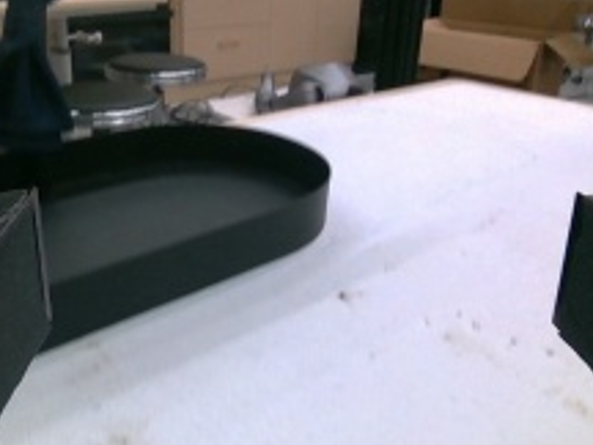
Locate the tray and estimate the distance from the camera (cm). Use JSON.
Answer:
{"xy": [210, 201], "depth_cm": 37.6}

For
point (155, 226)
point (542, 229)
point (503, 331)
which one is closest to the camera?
point (503, 331)

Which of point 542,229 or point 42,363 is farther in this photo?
point 542,229

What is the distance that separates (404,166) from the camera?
461mm

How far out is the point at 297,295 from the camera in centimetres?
28.5

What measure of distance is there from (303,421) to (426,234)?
0.172m

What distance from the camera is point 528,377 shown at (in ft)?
0.802

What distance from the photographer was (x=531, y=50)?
2.044m

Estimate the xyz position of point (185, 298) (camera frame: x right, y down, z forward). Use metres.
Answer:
(-0.052, 0.035, 0.275)

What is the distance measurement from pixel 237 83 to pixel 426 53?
3.975 feet

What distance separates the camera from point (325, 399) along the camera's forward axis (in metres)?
0.223

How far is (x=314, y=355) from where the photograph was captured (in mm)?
245

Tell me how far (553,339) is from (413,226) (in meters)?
0.113

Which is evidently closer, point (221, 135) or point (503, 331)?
point (503, 331)

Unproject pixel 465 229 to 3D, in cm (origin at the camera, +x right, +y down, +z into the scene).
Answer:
(9.9, 0.4, 36.6)

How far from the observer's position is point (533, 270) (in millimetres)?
325

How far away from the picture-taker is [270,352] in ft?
0.804

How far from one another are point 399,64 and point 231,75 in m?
1.715
